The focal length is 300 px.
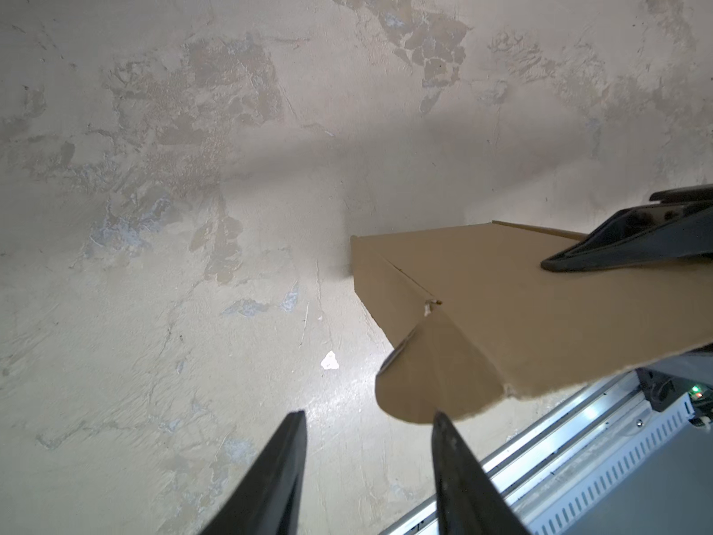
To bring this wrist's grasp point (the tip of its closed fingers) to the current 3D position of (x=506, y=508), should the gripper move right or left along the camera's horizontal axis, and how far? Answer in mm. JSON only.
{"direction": "right", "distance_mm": 28}

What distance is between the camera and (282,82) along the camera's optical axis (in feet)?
0.959

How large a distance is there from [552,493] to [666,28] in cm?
62.0

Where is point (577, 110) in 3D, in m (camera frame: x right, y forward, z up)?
(0.288, 0.374, 0.191)

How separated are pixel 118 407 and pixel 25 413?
0.213ft

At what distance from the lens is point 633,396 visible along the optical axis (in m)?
0.397

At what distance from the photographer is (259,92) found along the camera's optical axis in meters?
0.288

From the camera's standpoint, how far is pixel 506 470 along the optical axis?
0.353m

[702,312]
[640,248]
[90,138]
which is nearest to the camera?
[702,312]

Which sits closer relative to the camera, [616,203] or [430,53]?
[430,53]

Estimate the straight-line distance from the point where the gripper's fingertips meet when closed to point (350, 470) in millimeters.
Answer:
258

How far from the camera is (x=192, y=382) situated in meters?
0.278

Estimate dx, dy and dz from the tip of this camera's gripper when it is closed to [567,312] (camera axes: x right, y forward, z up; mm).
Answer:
(88, 29, 30)

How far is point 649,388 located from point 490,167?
0.351 m

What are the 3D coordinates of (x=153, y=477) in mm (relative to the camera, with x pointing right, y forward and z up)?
(-176, 272, -171)

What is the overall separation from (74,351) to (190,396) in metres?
0.097

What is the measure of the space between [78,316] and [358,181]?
26.9cm

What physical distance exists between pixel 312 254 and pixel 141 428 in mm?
203

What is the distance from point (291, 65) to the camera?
294mm

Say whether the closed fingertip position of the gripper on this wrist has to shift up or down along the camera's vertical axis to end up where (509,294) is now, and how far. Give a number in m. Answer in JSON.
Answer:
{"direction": "up", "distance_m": 0.036}

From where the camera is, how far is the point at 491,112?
0.345 metres

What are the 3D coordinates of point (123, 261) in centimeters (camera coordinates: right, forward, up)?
(-20.1, 26.5, 0.6)

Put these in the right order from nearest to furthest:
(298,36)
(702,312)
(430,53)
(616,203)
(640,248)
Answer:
(702,312) < (640,248) < (298,36) < (430,53) < (616,203)

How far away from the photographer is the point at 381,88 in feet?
1.033

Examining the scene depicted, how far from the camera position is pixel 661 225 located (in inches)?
5.63

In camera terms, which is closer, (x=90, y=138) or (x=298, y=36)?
(x=90, y=138)

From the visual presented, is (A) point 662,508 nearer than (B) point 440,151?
No
